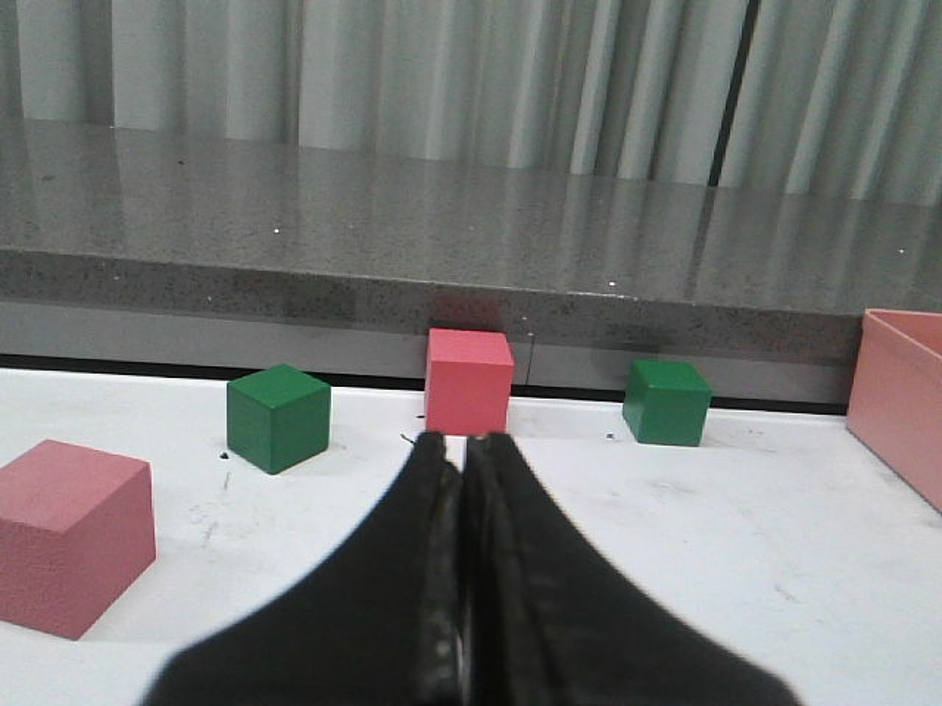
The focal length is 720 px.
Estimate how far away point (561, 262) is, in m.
0.648
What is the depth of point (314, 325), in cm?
56.8
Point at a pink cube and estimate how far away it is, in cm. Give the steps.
Pixel: (66, 531)
Edges: (78, 446), (78, 637)
Size in the image = 637 - 446 = 191 px
True size: about 8.9 cm
Distance = focal length * true size / size in the image = 720 * 8.9 / 191 = 33.5 cm
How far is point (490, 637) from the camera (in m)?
0.081
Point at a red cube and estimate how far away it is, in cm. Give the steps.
Pixel: (468, 381)
Edges: (426, 381), (512, 385)
Size in the image = sqrt((512 - 426)^2 + (385 - 381)^2) = 86 px
True size: about 6.1 cm
Distance = focal length * true size / size in the image = 720 * 6.1 / 86 = 51.1 cm
